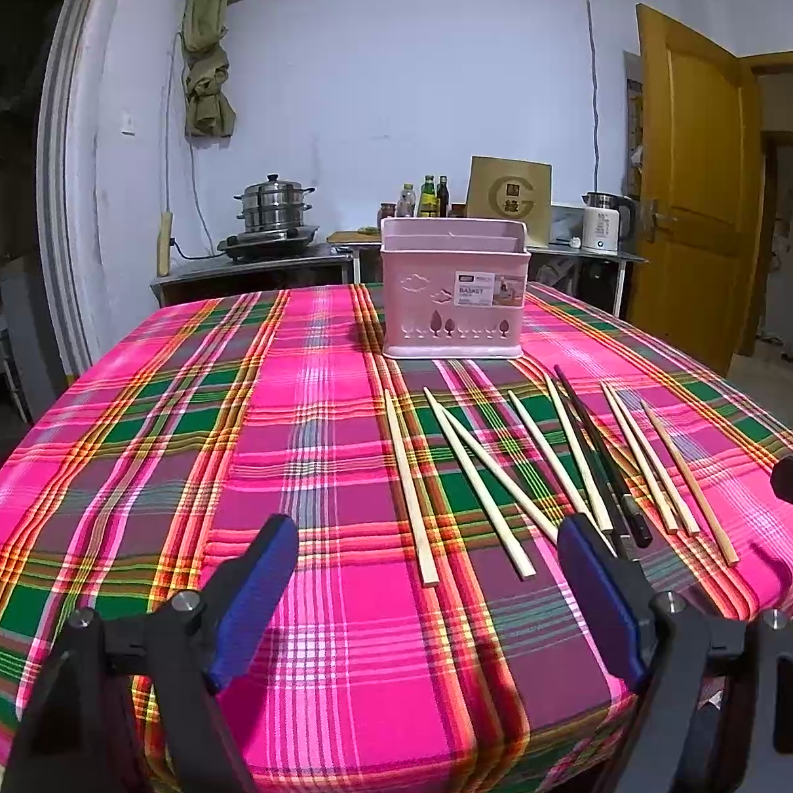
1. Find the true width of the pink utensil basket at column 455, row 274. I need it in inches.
Around 5.4 in, I'd say.
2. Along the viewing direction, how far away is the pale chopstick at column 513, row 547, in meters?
Its depth is about 0.187 m.
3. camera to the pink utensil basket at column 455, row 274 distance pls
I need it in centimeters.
36.6 cm from the camera.
